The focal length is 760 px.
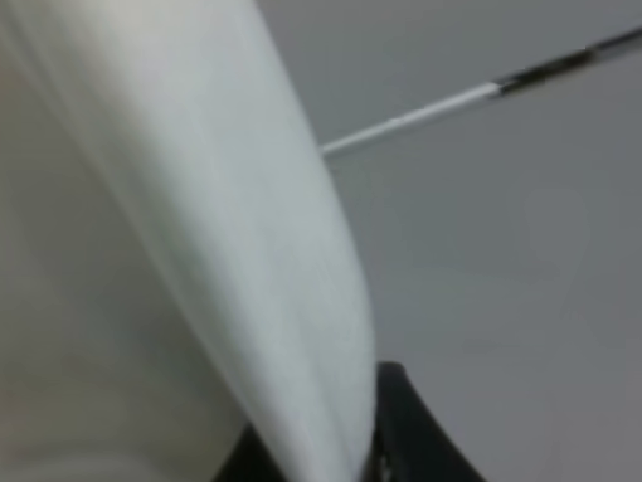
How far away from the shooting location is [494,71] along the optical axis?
373mm

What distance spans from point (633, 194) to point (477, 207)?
0.240ft

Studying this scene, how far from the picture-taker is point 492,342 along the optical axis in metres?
0.410

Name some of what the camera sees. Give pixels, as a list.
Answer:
- fabric (215, 207)

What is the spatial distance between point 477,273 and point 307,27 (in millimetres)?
159

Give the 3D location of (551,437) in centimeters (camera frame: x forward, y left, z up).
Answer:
(39.6, -11.8, -10.0)

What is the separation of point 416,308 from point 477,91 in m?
0.125

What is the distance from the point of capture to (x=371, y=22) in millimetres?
388

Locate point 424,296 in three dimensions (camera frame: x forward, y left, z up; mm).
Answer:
(424, -58, -31)

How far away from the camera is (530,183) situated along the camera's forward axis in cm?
37.8

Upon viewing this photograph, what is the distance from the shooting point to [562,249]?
1.247 feet

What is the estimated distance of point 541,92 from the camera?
36.6 centimetres

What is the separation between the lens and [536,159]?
0.373m

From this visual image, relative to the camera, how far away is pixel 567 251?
14.93 inches

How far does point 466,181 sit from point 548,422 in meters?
0.130
